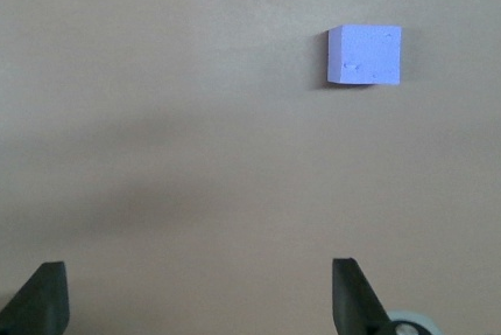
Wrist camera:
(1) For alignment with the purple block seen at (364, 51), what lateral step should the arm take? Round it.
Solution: right: 15 centimeters
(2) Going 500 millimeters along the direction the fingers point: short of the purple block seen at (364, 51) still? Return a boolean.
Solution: false
